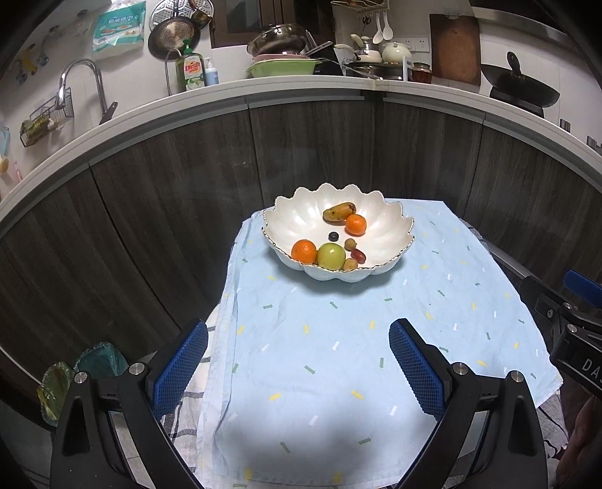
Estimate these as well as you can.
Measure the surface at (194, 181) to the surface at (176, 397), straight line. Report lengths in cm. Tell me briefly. Estimated: 51.9 centimeters.
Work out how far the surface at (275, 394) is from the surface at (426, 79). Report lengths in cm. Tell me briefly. I get 126.0 centimeters.
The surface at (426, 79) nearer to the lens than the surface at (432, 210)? No
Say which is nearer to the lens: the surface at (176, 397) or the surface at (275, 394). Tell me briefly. The surface at (176, 397) is nearer the lens.
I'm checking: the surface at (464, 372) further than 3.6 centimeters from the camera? Yes
